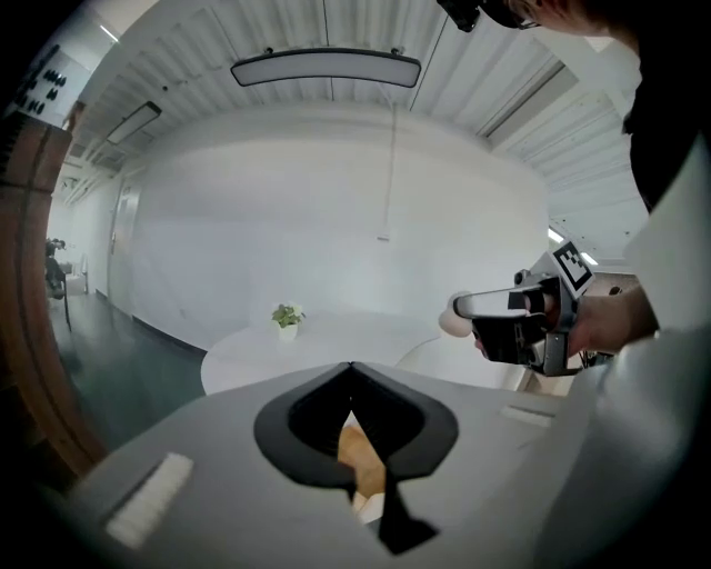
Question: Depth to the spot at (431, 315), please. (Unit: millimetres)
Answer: approx. 1265 mm

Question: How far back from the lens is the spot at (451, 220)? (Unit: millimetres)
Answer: approx. 1219 mm

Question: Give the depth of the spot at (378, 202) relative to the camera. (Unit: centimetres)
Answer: approx. 119.9 cm

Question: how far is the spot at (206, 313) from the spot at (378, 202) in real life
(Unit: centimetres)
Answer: approx. 177.7 cm

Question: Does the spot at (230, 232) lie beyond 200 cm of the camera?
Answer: no

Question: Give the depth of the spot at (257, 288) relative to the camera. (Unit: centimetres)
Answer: approx. 122.7 cm

